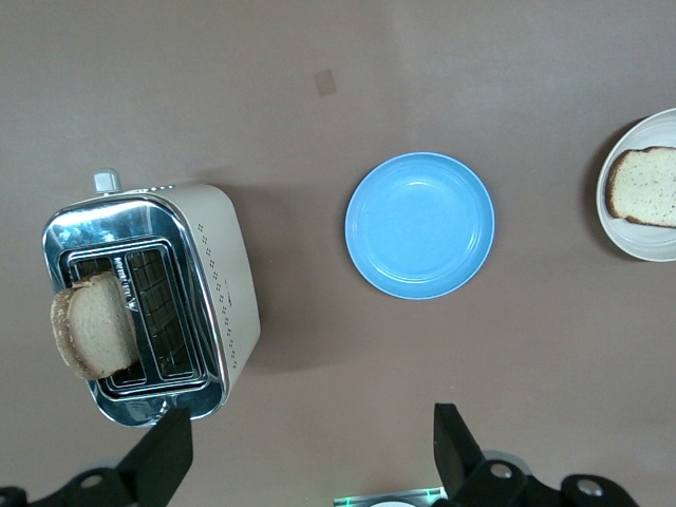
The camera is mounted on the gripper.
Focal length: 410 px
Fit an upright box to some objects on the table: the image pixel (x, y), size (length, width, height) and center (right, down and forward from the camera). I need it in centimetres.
blue plate: [419, 225]; [19.3, 19.3, 1.9]; [11.0, -3.5, 55.9] cm

